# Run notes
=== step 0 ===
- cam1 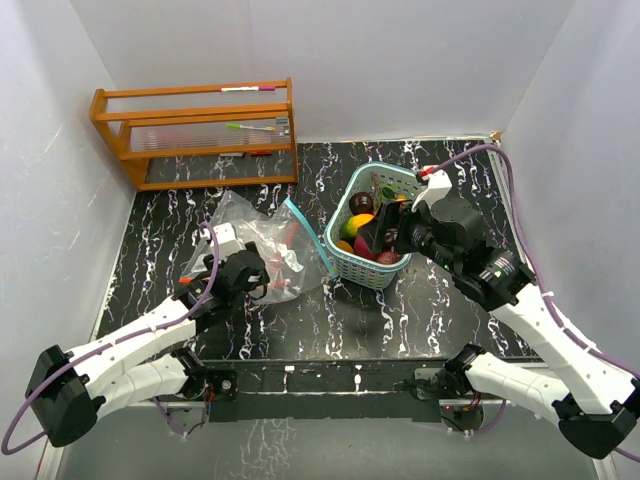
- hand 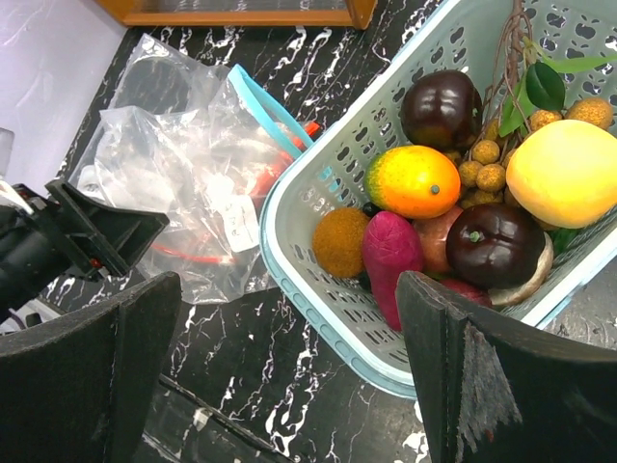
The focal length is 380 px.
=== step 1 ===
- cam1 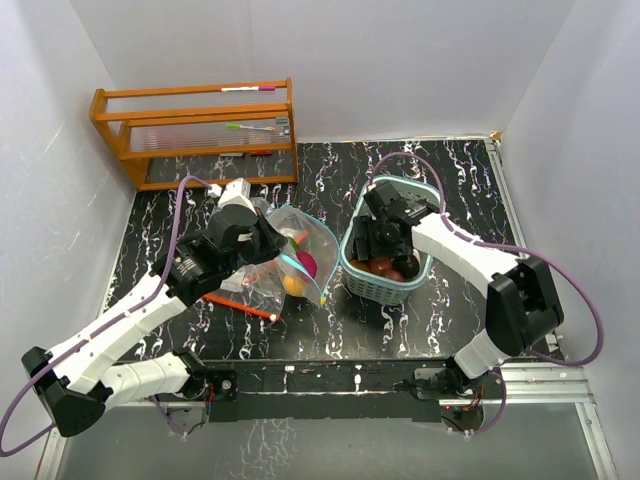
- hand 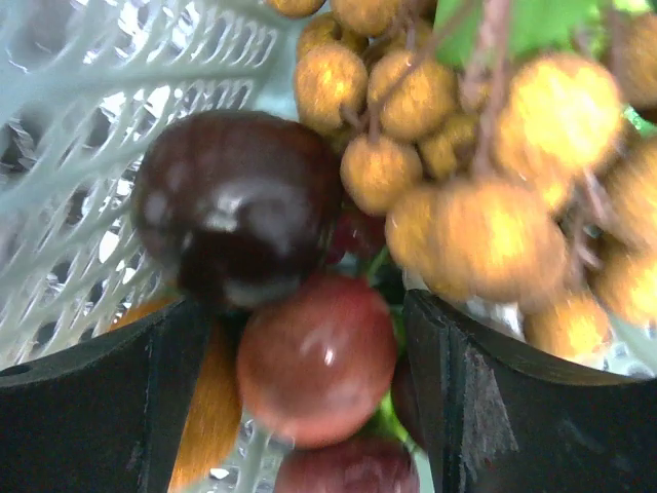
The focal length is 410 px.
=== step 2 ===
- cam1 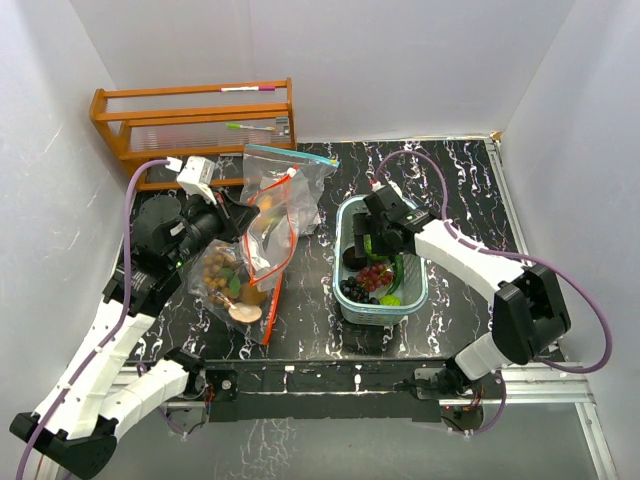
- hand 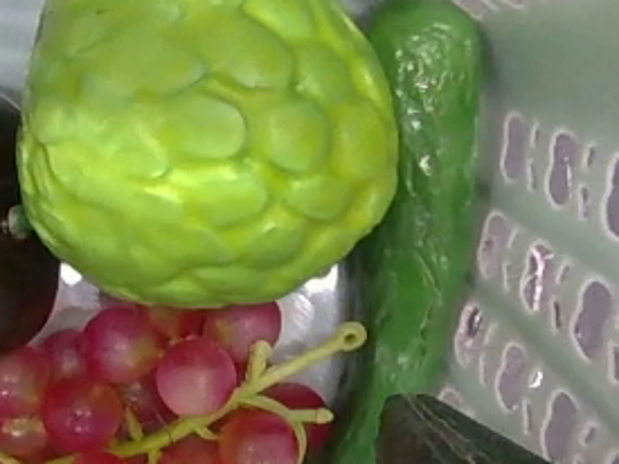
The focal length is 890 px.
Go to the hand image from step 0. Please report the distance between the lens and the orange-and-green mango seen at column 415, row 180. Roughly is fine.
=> 27 cm
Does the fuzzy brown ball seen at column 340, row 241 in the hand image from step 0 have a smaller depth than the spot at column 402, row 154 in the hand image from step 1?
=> nope
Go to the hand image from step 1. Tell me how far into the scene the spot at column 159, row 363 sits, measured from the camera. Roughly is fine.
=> 10 cm
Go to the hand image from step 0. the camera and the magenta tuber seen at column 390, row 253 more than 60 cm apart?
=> nope
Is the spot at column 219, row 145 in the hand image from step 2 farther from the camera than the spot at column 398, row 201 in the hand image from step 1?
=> yep
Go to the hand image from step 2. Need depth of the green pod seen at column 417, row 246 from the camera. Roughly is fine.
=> 20 cm
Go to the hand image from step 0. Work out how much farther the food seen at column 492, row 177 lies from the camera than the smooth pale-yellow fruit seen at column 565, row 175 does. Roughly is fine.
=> 6 cm
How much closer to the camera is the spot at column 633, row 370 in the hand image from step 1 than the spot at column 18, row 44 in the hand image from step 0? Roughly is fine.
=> 46 cm
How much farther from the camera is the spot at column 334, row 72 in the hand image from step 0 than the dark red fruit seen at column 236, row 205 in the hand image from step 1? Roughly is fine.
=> 41 cm
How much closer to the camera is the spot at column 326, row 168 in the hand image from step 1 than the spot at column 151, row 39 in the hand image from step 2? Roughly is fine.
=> 2 cm
